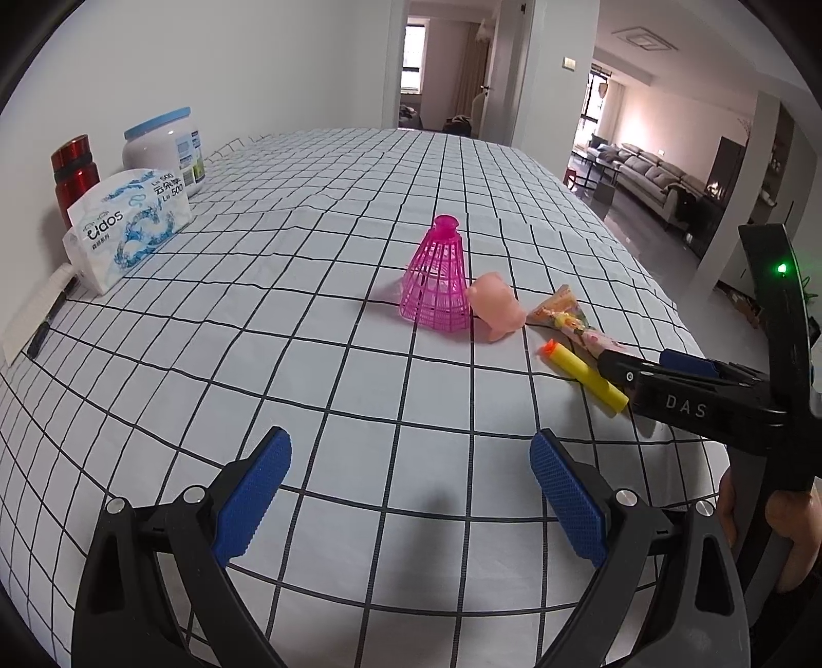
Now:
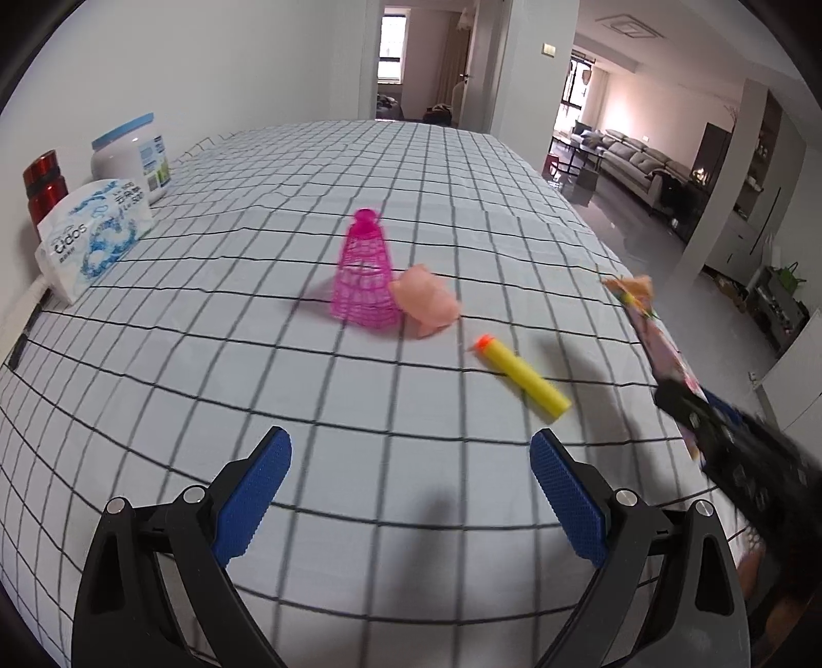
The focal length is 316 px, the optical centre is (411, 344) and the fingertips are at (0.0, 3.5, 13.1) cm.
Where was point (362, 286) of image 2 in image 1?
[438, 290]
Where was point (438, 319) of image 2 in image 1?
[510, 326]
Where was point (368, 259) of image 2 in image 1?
[444, 264]
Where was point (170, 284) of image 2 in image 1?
[218, 278]
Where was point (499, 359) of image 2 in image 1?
[567, 365]
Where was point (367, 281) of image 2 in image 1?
[443, 286]
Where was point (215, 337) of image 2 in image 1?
[279, 335]
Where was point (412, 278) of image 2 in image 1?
[488, 286]
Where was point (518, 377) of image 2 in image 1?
[588, 382]
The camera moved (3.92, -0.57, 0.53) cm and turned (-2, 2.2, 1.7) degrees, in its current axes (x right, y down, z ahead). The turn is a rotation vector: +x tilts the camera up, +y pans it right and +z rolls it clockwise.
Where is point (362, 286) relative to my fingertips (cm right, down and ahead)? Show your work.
In image 1: (438, 290)
Lens distortion: small
Without the rotation = (438, 290) rotated by (2, -2.2, -1.7) degrees = (424, 278)
Disparity in x = 424 - 362 = 62 px
Pixels from centre = 424 - 411 = 13 px
Depth = (focal length * move right - pixels from centre * move ahead) / disparity = (316 * 3.92 - 13 * 0.53) / 62 = (1238.72 - 6.89) / 62 = 1231.83 / 62 = 19.9 cm
Right of the camera = (x - centre x) * depth / focal length = (362 - 411) * 19.9 / 316 = -3.1 cm
Down from the camera = (y - centre y) * depth / focal length = (286 - 344) * 19.9 / 316 = -3.7 cm
Offset = (right, down, depth) - fingertips = (-3.1, -3.7, 19.9) - (0.0, 3.5, 13.1) = (-3.1, -7.2, 6.8) cm
Is that point where the fingertips would close? no
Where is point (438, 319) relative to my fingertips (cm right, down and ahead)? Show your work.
In image 1: (510, 326)
Lens distortion: small
Without the rotation = (510, 326) rotated by (2, -2.2, -1.7) degrees = (496, 312)
Disparity in x = 496 - 438 = 58 px
Pixels from centre = 496 - 411 = 85 px
Depth = (focal length * move right - pixels from centre * move ahead) / disparity = (316 * 3.92 - 85 * 0.53) / 58 = (1238.72 - 45.05) / 58 = 1193.67 / 58 = 20.6 cm
Right of the camera = (x - centre x) * depth / focal length = (438 - 411) * 20.6 / 316 = 1.8 cm
Down from the camera = (y - centre y) * depth / focal length = (319 - 344) * 20.6 / 316 = -1.6 cm
Offset = (right, down, depth) - fingertips = (1.8, -1.6, 20.6) - (0.0, 3.5, 13.1) = (1.8, -5.1, 7.5) cm
Is that point where the fingertips would close? no
